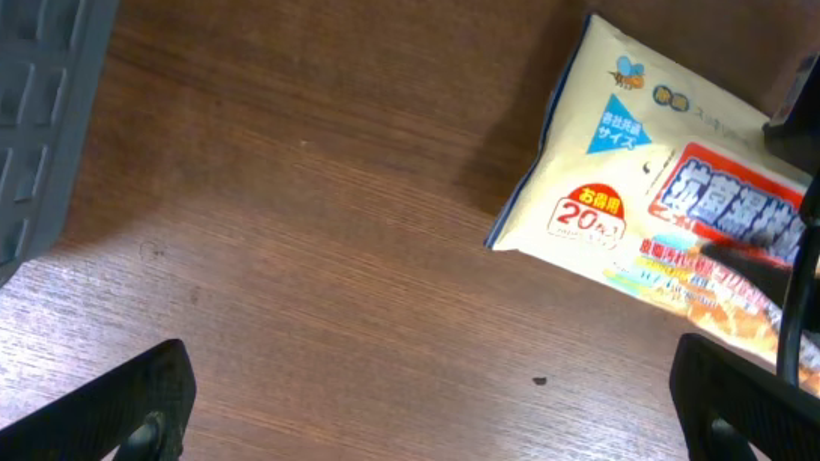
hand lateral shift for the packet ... right by 11.6 cm
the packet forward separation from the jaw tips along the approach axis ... 16.1 cm
